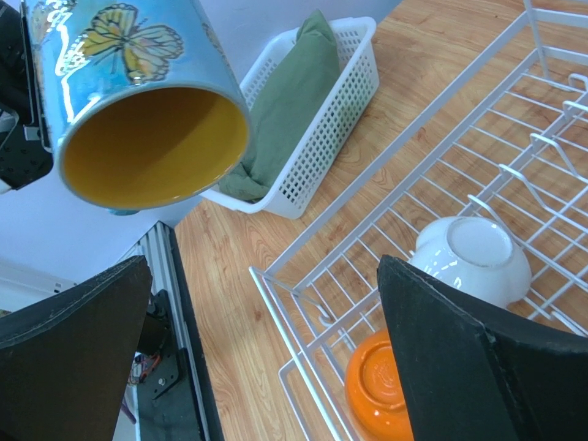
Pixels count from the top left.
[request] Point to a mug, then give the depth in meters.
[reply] (149, 147), 0.20 m
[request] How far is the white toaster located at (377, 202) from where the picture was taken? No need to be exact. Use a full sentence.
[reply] I can't find the white toaster in this picture.
